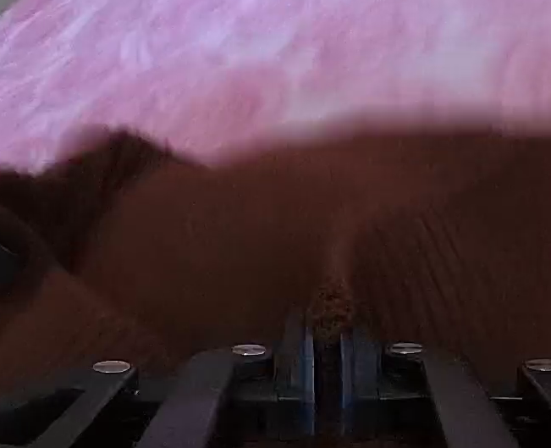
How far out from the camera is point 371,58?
13.83 inches

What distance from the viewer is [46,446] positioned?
7.2cm

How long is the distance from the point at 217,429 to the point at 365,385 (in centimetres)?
2.9

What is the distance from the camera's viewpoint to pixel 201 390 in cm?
8.3

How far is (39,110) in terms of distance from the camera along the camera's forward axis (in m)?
0.543

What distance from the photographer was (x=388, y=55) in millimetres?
346

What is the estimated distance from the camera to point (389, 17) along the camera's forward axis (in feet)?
1.237

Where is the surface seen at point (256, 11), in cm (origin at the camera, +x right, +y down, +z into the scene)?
(-1.6, -16.4, 47.2)

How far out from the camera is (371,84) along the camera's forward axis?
0.335 m

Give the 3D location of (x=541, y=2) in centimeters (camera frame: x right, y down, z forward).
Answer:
(14.8, -12.3, 31.6)

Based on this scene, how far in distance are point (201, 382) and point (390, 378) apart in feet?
0.101

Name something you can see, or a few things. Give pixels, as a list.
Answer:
- brown garment (411, 209)

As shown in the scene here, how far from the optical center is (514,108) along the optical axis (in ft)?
0.882
